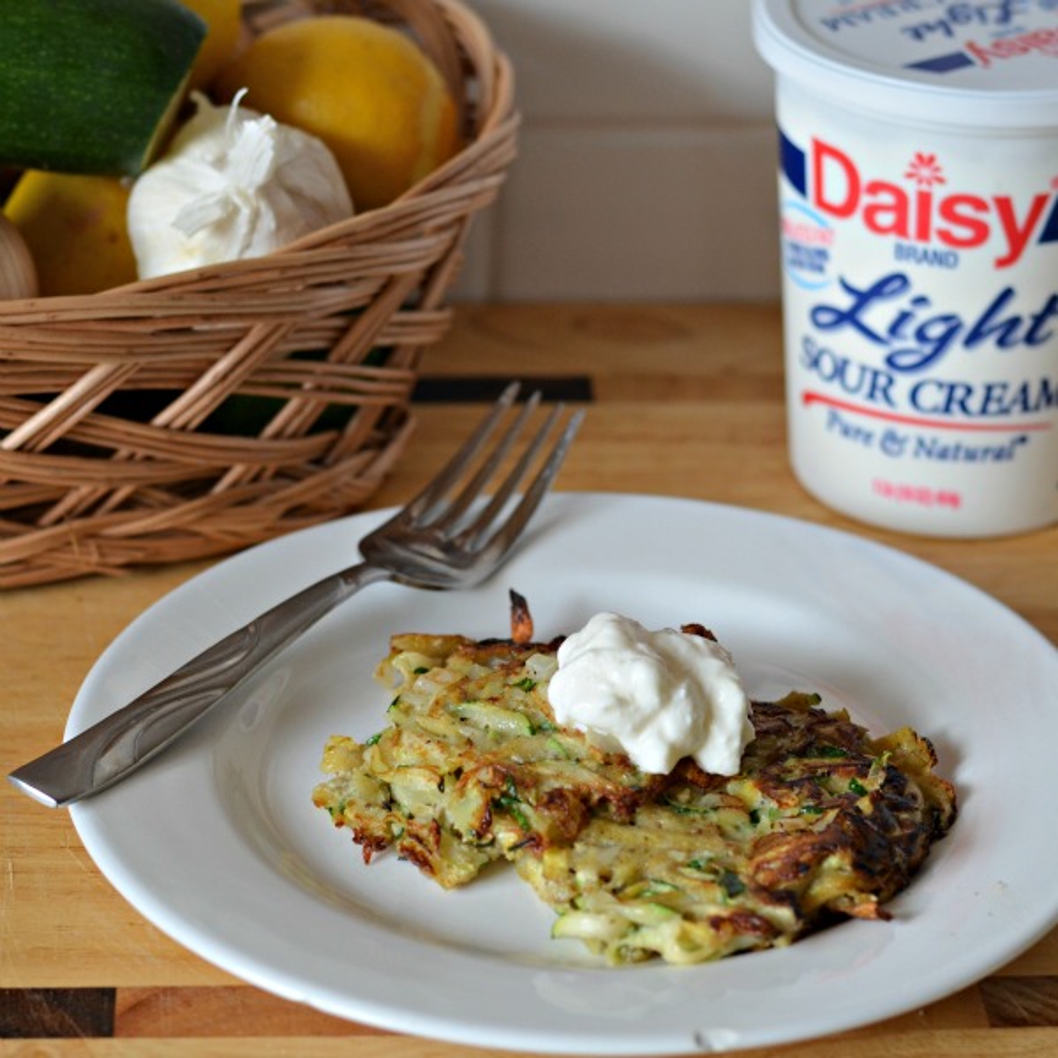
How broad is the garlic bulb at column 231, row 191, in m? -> Best guess: 0.058 metres.
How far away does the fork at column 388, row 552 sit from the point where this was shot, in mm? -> Close to 688 millimetres.
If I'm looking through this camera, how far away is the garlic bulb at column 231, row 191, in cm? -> Close to 68.2 centimetres.
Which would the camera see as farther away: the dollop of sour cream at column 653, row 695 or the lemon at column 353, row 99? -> That would be the lemon.
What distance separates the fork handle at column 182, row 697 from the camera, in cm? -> It's 61.9 centimetres away.
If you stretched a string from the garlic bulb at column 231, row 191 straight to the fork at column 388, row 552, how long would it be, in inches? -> Roughly 4.1 inches.
